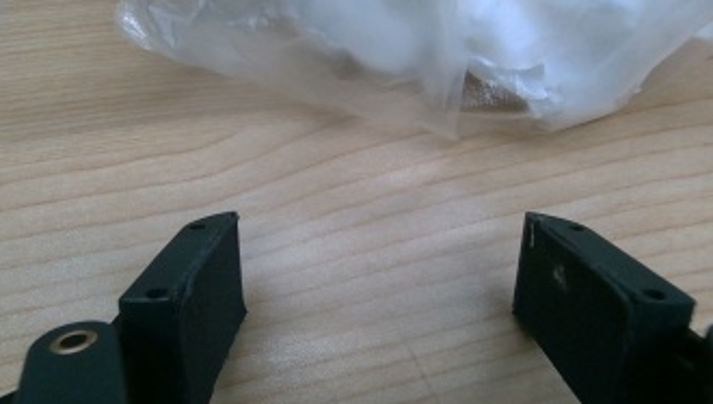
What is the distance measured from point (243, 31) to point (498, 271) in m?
0.088

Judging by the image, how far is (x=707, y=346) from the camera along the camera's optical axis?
0.064 meters

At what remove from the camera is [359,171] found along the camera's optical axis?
12.7 cm

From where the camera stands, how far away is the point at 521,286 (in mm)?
97

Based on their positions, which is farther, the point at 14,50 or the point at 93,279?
the point at 14,50

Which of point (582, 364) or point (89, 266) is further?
point (89, 266)

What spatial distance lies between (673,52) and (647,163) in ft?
0.096

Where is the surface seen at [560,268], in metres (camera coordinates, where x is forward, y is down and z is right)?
(0.082, 0.012, 0.035)

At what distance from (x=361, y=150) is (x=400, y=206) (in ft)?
0.068

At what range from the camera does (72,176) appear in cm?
12.2

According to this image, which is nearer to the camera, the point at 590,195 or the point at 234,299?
the point at 234,299

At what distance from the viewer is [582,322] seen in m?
0.077

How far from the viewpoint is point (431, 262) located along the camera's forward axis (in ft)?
0.374

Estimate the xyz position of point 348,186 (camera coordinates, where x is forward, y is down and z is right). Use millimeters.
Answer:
(125, -4, -2)

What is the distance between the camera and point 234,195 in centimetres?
12.1

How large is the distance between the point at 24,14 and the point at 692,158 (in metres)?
0.214

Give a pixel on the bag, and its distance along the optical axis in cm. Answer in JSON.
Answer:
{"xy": [437, 35], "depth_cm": 11.4}

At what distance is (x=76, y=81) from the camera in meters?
0.140
